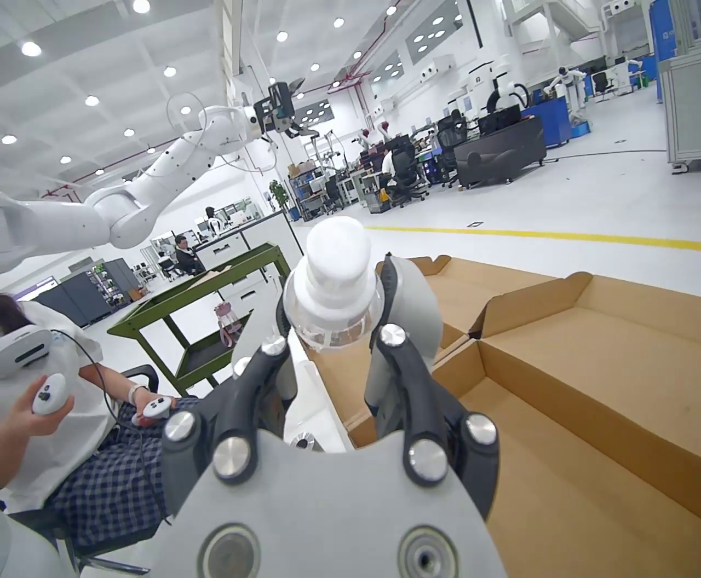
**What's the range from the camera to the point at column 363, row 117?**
679.6 centimeters

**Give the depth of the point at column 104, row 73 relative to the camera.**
369.0 centimeters

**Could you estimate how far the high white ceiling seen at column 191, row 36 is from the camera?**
377.9 centimeters

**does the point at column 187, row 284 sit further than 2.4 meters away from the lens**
no

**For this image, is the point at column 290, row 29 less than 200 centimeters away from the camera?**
no

